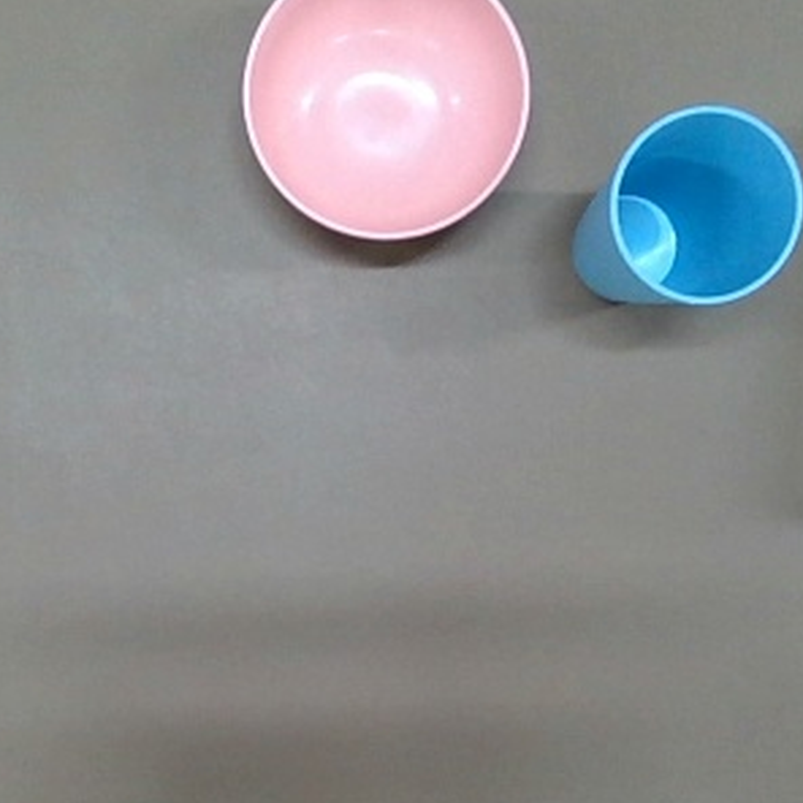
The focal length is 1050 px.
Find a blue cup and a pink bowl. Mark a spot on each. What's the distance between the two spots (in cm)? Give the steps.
Blue cup: at (698, 215), depth: about 51.4 cm
Pink bowl: at (383, 80), depth: about 52.7 cm
Offset across the image: about 16.9 cm
Depth offset = 52.7 - 51.4 = 1.3 cm
Straight-line distance = sqrt(offset across the image^2 + depth offset^2) = sqrt(16.9^2 + 1.3^2) = 16.9 cm
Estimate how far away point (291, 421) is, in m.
0.557
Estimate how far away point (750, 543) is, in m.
0.561
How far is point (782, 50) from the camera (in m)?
0.541
